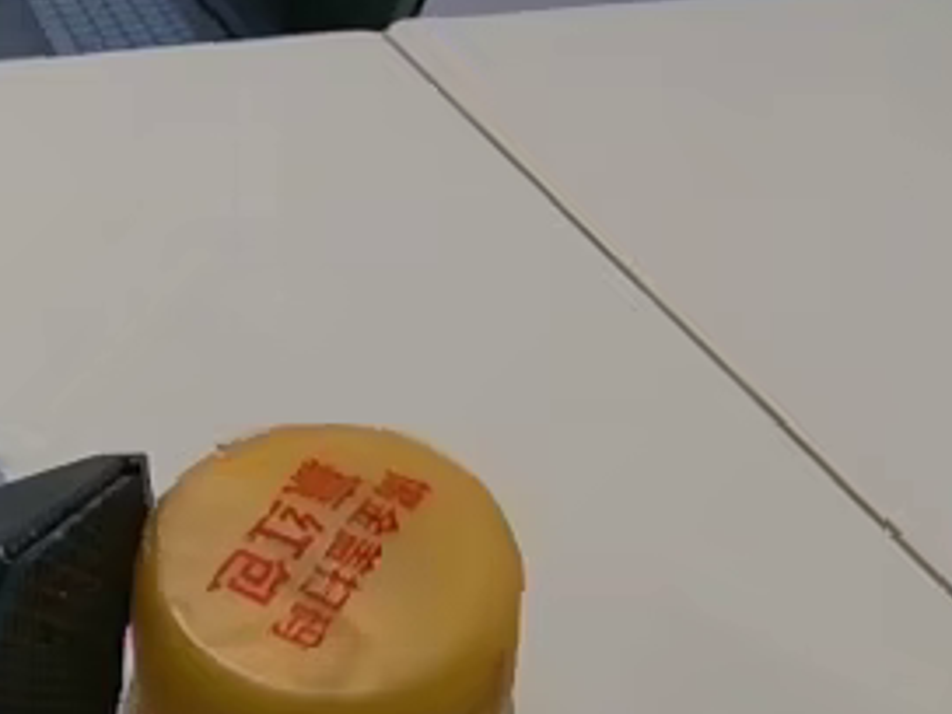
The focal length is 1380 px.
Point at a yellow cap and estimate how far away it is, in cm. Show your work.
Position in the image: (334, 575)
Opposite edges: (138, 656), (512, 656)
Apparent size = 512 - 138 = 374 px
Actual size ≈ 2.5 cm
Distance = focal length * actual size / apparent size = 1380 * 2.5 / 374 = 9.2 cm
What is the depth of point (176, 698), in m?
0.090
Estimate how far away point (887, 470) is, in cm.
36.1
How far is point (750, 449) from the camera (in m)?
0.364
